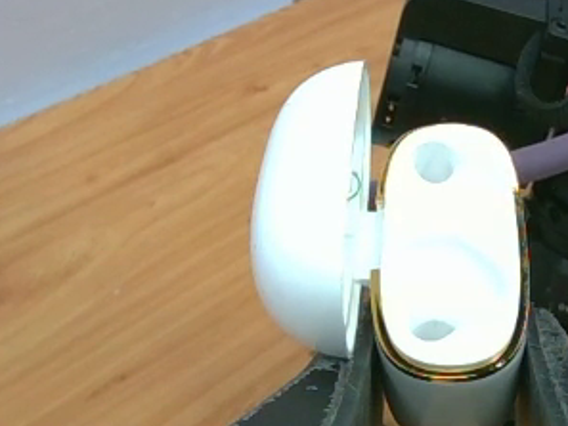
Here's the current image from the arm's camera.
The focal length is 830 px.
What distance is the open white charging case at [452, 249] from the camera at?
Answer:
0.122 meters.
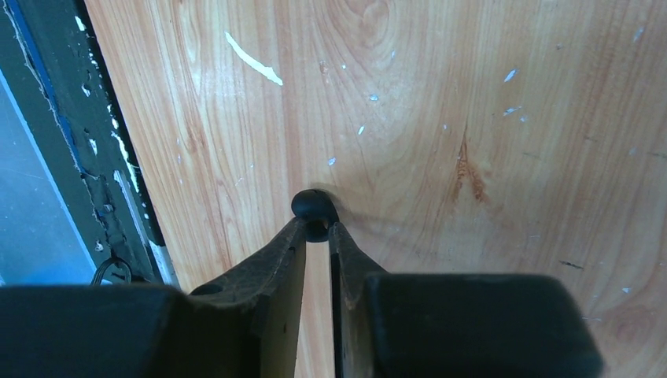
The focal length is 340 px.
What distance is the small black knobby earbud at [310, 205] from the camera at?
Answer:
0.155 meters.
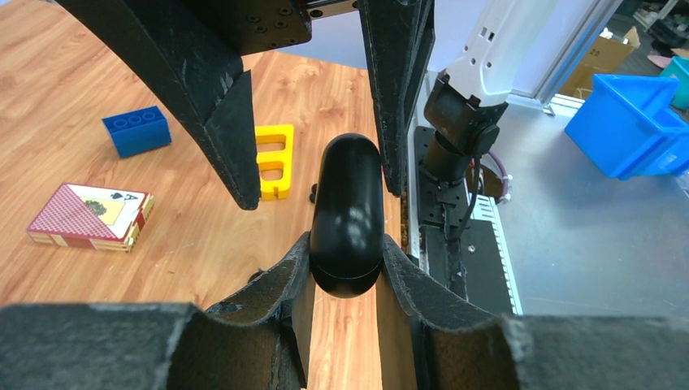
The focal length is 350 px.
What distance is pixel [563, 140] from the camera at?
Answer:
0.651 meters.
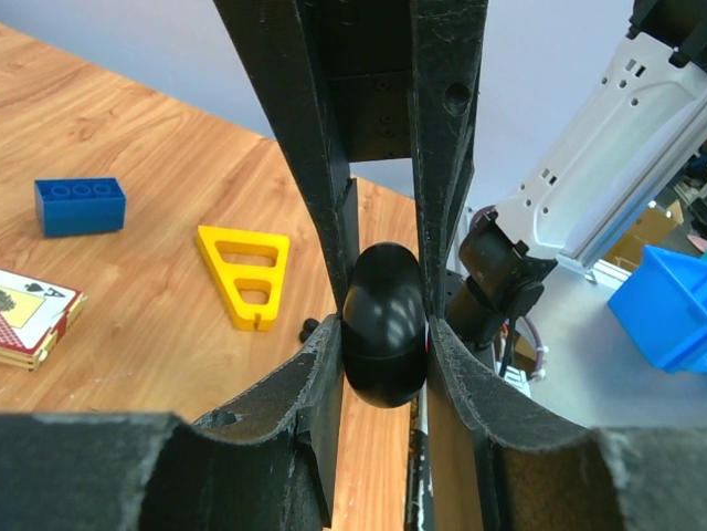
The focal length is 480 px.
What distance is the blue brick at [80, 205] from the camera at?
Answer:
0.437 meters.
